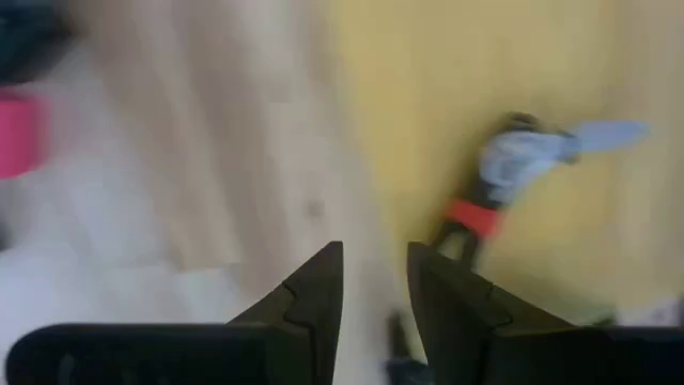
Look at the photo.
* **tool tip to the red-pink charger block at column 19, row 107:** 18.6 cm
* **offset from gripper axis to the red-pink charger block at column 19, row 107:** left by 16.7 cm and up by 3.7 cm
